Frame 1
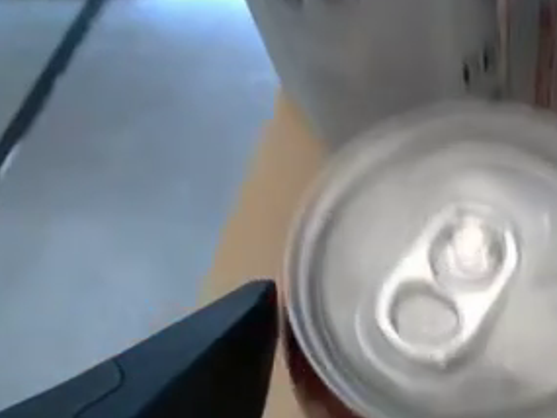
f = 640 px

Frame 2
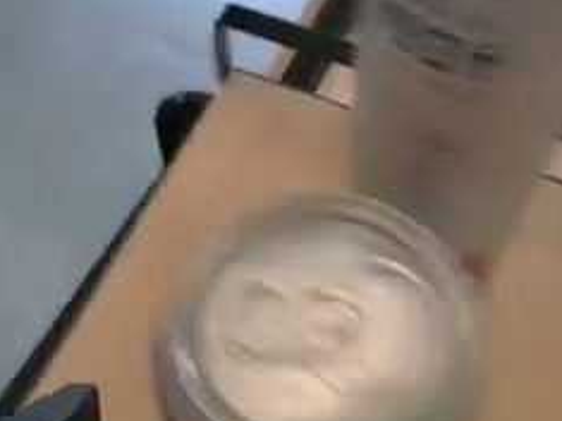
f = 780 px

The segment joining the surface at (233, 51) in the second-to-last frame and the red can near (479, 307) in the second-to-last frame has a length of 177 cm.
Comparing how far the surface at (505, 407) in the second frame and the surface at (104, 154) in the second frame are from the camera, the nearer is the surface at (505, 407) in the second frame.
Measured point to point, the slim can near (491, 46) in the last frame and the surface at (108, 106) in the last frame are 133 cm apart.
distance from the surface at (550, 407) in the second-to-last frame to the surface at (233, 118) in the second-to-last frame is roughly 160 cm
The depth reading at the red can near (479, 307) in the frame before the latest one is 8 cm.
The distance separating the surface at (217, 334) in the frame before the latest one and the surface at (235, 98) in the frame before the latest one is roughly 164 cm.
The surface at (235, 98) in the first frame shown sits 169 cm from the camera.
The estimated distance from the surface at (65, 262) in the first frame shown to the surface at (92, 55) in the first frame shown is 69 cm.
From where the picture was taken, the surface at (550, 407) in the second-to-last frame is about 8 cm away.
